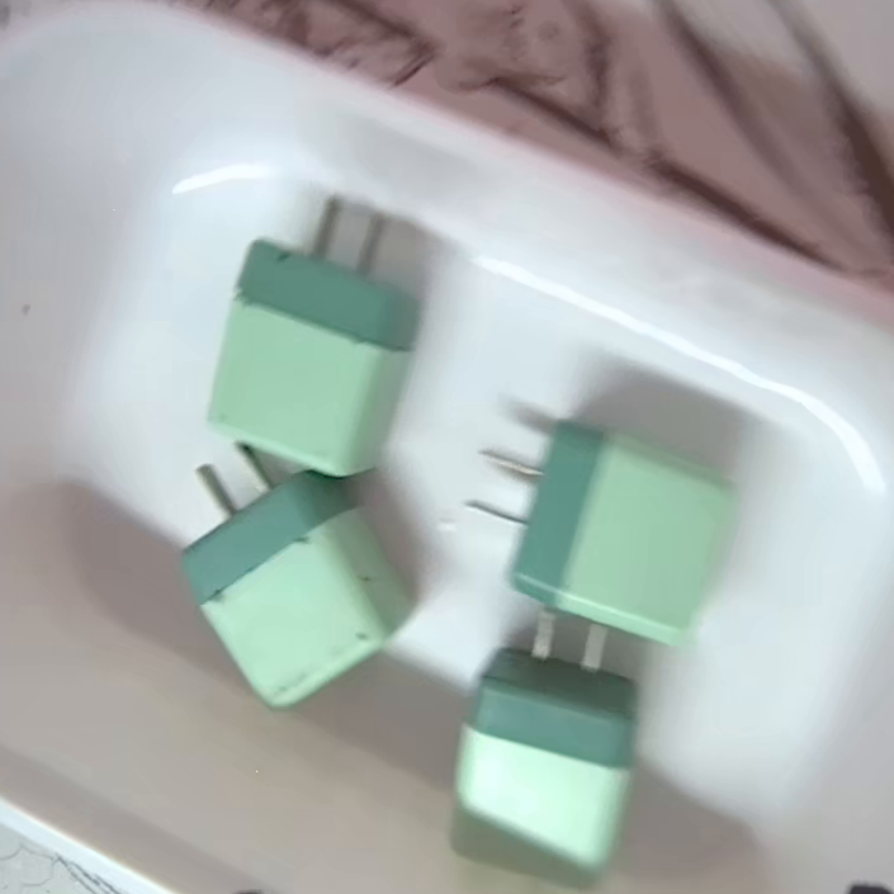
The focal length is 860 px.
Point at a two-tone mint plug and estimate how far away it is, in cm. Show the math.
Location: (312, 369)
Endpoints: (233, 307), (407, 358)
Apparent span = √((407 - 233)² + (358 - 307)²) = 181 px
Actual span ≈ 4.4 cm
Distance from the camera = focal length × actual span / apparent span = 860 × 4.4 / 181 = 20.9 cm
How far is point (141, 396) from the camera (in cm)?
24.6
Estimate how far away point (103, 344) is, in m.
0.25
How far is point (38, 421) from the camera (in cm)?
24.4
